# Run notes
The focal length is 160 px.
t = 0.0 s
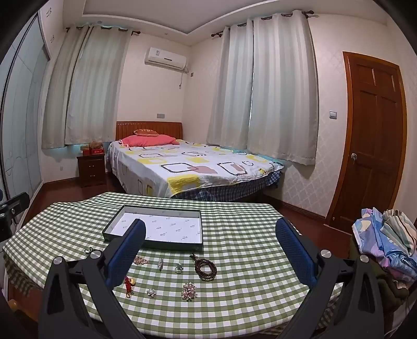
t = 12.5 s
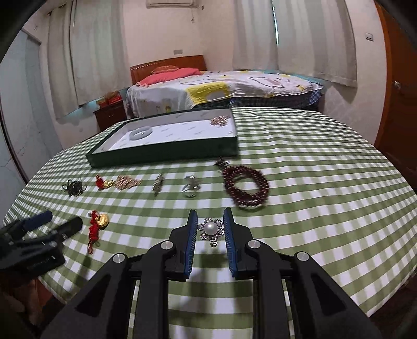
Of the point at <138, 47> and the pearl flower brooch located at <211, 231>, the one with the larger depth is the point at <138, 47>.
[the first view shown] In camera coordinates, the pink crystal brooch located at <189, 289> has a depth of 30 centimeters.
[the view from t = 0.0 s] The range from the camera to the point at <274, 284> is 32 centimeters.
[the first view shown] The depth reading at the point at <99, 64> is 163 centimeters.
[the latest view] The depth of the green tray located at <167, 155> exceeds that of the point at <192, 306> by 17 centimeters.
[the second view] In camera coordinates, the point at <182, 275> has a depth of 6 centimeters.
